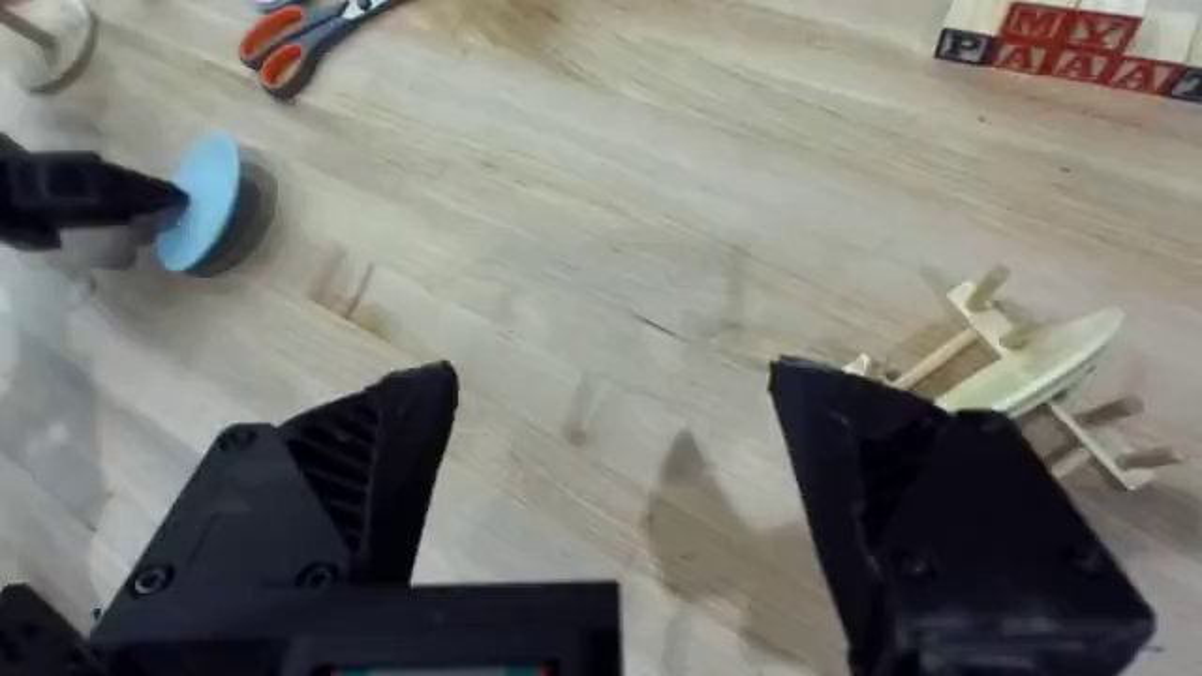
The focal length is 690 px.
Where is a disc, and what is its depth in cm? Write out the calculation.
Location: (207, 177)
Edge pixels: (183, 271), (219, 135)
Span in the image = √((219 − 183)² + (271 − 135)²) = 141 px
Real span ≈ 11.4 cm
Depth = focal length × real span / span in the image = 690 × 11.4 / 141 = 55.8 cm
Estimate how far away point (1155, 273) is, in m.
0.360
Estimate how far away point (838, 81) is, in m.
0.436
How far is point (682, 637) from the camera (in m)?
0.381
